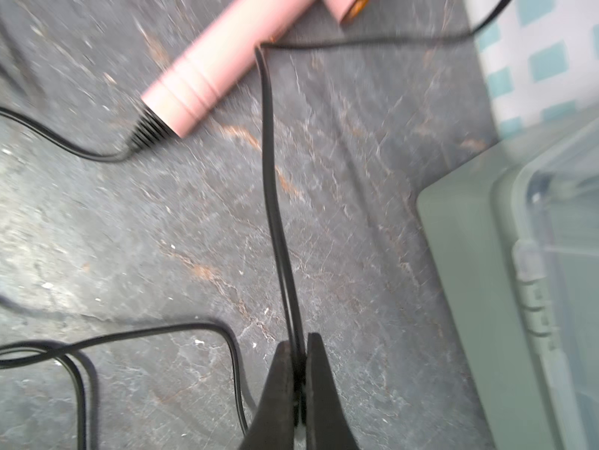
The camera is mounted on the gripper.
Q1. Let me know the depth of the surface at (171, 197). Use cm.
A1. Roughly 19.8 centimetres

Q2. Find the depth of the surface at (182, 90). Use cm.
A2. Roughly 16.7 centimetres

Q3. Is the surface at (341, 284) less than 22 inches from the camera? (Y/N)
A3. Y

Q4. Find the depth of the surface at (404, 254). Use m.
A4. Roughly 0.277 metres

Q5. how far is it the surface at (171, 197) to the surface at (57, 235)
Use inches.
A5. Roughly 3.1 inches

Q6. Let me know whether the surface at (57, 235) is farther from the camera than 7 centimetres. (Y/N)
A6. Y

